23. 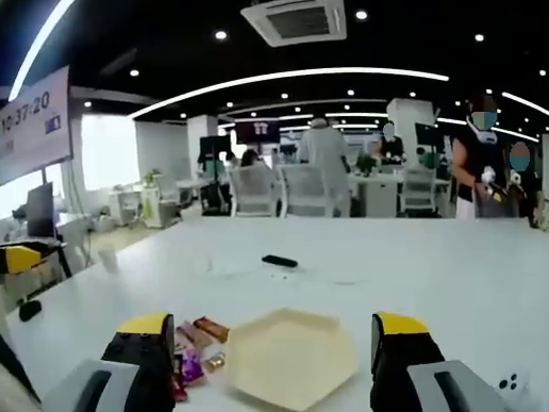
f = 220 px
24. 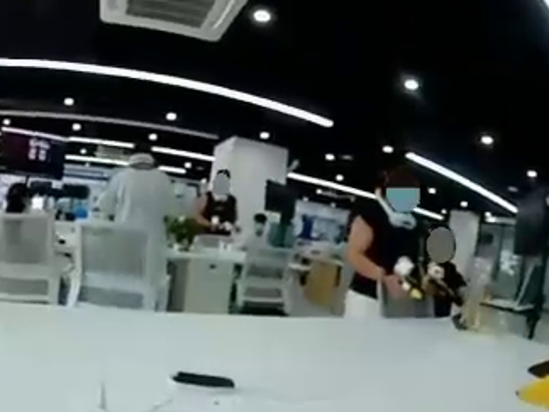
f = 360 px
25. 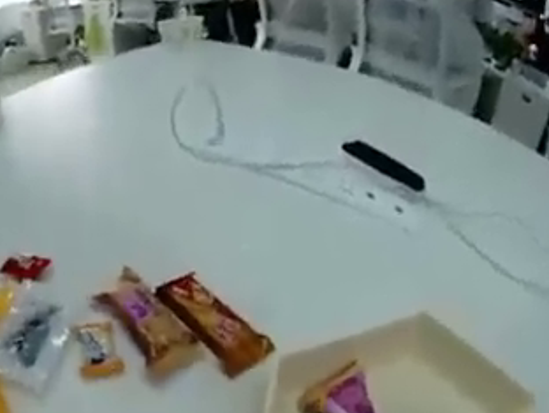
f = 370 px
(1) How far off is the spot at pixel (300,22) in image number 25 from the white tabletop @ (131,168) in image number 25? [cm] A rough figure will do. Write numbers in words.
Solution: one hundred seventy-nine centimetres
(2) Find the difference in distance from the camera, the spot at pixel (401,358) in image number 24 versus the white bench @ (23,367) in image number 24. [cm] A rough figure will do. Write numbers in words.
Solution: forty-six centimetres
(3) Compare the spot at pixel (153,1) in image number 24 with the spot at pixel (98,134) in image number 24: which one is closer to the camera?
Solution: the spot at pixel (153,1) in image number 24
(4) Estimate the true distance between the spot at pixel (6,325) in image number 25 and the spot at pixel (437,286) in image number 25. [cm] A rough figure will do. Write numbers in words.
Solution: thirty-four centimetres
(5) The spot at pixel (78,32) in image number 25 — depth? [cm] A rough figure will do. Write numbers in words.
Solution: three hundred fifty-seven centimetres
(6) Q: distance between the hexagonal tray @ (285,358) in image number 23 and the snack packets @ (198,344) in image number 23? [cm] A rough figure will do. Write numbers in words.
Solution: sixteen centimetres
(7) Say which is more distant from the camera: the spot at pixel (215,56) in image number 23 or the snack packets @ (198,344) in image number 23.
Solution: the spot at pixel (215,56) in image number 23
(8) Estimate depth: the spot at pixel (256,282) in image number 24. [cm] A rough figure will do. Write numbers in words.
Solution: three hundred seventeen centimetres
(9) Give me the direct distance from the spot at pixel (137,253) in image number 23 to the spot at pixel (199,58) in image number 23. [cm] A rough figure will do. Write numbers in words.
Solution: three hundred fifty-nine centimetres
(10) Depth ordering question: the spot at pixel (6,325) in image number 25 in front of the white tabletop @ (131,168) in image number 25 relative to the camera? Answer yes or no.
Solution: yes
